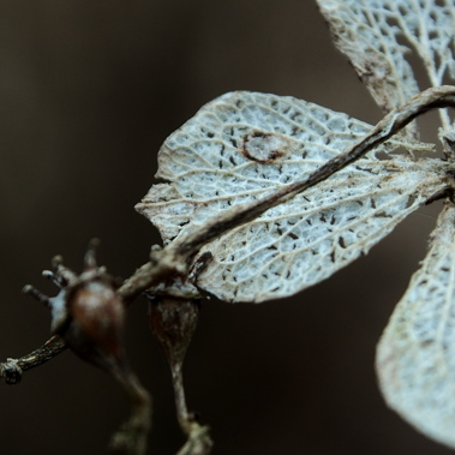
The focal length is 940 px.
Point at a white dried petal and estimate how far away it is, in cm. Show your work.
Position in the image: (268, 165)
Endpoints: (136, 207), (441, 189)
Size in pixels = √((441 − 136)² + (207 − 189)²) = 306 px
Real size ≈ 1.6 cm
Depth = focal length × real size ÷ size in pixels = 940 × 1.6 ÷ 306 = 4.9 cm
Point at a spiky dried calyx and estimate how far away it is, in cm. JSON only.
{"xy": [87, 312], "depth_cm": 4.2}
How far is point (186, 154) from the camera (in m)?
0.050
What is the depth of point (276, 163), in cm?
5.0
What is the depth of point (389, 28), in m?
0.053
